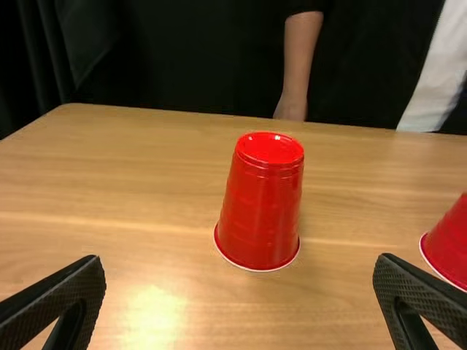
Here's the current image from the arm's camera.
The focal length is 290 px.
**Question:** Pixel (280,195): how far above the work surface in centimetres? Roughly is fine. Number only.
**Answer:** 8

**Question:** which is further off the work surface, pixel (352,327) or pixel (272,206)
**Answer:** pixel (272,206)

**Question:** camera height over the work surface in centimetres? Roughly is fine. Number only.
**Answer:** 23

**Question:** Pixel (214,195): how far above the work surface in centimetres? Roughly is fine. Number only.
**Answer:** 0

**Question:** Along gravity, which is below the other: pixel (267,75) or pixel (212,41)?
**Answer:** pixel (267,75)

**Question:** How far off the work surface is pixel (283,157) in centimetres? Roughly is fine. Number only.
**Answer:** 11

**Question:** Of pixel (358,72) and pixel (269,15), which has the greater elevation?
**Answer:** pixel (269,15)

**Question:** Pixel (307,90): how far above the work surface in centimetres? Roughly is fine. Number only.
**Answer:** 5

